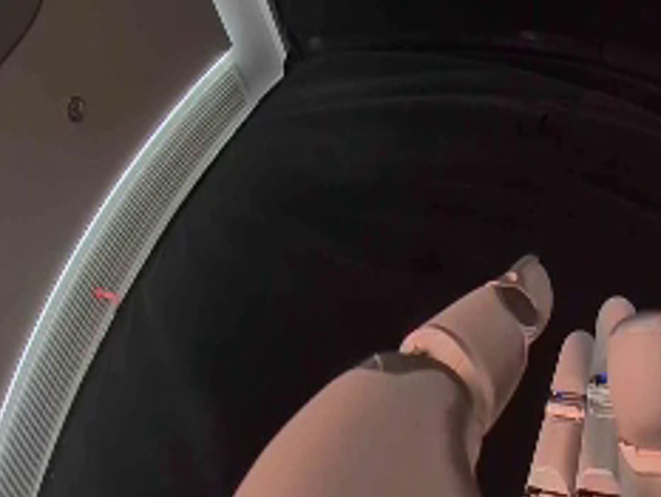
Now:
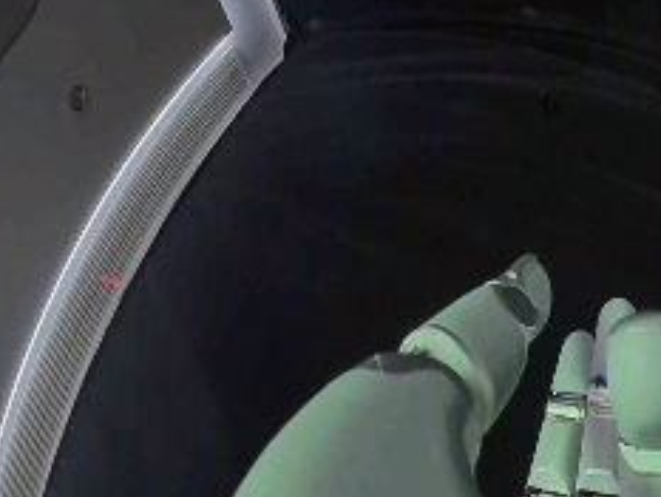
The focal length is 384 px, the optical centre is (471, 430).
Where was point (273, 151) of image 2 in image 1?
[270, 169]
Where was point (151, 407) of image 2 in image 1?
[143, 424]
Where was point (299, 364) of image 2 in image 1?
[290, 388]
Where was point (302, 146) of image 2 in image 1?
[299, 164]
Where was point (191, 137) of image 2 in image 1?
[189, 151]
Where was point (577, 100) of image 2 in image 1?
[575, 124]
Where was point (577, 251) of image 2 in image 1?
[573, 278]
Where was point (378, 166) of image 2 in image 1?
[374, 187]
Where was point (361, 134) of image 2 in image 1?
[358, 155]
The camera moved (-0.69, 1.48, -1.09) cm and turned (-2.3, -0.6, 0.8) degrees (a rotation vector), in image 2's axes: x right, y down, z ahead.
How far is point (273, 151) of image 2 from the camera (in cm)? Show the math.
Same point in image 1: (270, 169)
Lens distortion: too large to triangulate
Estimated depth ≈ 100.1 cm
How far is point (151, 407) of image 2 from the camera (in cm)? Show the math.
Same point in image 1: (143, 424)
Lens distortion: too large to triangulate
Estimated depth ≈ 77.3 cm
